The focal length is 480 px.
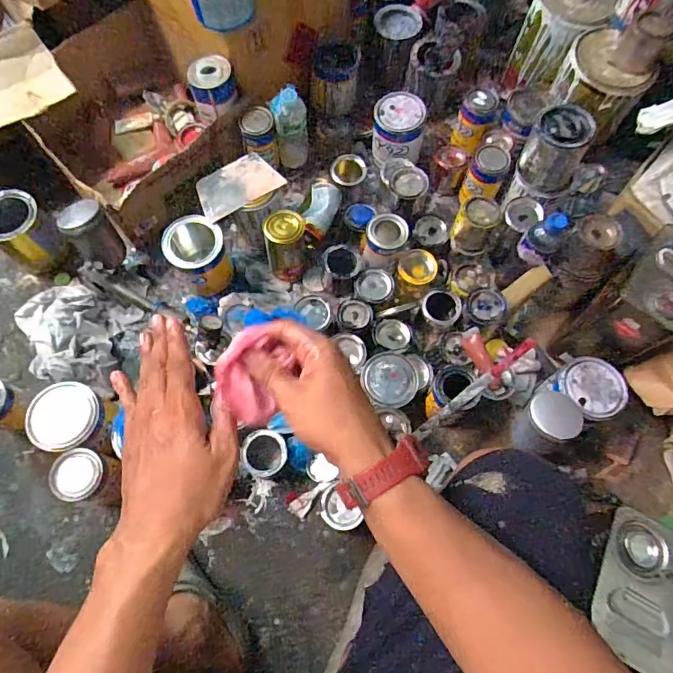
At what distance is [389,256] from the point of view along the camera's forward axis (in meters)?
0.910

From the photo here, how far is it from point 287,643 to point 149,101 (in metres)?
1.106

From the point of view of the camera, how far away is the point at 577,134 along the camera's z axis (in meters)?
0.781

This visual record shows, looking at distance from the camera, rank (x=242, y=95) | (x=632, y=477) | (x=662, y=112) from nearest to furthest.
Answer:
(x=662, y=112), (x=632, y=477), (x=242, y=95)

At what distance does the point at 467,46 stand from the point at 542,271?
63.8 cm

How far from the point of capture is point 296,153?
3.360ft

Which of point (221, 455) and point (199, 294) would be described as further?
point (199, 294)

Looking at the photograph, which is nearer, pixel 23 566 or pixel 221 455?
pixel 221 455

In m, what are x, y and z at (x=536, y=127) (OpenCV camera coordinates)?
(0.339, -0.355, 0.807)

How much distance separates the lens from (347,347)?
84.1 cm

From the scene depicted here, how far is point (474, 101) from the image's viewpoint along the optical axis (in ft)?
3.134

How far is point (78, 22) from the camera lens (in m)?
0.962

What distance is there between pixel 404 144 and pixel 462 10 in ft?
1.188

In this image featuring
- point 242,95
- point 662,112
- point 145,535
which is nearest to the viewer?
point 145,535

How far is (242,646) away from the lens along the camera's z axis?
28.57 inches

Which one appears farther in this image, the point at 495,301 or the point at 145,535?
the point at 495,301

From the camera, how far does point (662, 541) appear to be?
56.7 cm

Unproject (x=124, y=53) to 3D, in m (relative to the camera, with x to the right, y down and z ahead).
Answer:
(-0.466, -0.621, 1.044)

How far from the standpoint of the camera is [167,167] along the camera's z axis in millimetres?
901

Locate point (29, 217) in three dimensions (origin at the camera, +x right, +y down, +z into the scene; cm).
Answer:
(-55.5, -21.5, 85.8)

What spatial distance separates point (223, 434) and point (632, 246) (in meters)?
0.755

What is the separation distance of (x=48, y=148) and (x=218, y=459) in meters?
0.847

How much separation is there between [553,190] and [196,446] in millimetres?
810
